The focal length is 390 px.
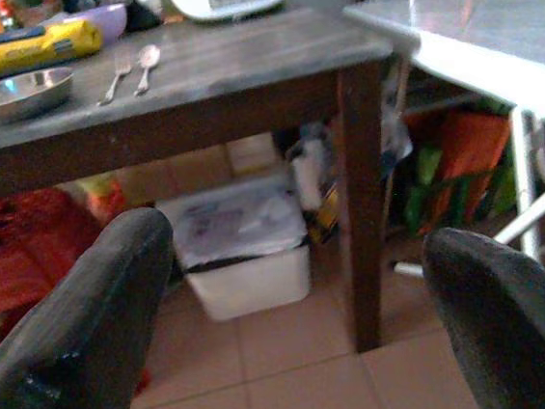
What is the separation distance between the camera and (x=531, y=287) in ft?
0.224

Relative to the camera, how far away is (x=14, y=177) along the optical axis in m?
0.501

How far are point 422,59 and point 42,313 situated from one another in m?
0.547

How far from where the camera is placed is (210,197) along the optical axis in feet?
3.526

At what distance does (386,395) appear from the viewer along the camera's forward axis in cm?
84.5

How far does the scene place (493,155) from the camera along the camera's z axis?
0.983 meters

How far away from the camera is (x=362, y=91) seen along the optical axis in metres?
0.518

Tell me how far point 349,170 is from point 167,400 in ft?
2.377

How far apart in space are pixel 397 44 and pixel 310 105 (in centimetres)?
17.0

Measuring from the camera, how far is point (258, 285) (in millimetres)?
1014

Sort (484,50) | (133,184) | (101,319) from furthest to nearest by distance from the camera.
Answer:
1. (133,184)
2. (484,50)
3. (101,319)

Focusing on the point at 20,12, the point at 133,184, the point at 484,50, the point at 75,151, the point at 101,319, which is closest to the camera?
the point at 101,319

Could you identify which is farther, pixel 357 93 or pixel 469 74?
pixel 357 93

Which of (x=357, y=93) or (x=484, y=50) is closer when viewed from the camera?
(x=484, y=50)

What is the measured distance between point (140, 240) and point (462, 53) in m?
0.460

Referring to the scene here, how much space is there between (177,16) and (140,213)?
39.16 inches

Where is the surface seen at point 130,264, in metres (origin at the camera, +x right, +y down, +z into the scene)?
(-0.027, 0.012, 0.074)

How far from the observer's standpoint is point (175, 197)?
41.58 inches

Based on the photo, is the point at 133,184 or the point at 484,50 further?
the point at 133,184

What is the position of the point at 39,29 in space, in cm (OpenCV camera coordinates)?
(-44.2, -33.1, 73.5)

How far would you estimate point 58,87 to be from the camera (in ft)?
1.633

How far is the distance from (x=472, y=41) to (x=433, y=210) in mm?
776

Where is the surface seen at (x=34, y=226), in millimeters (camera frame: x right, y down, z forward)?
(-489, 45, 791)
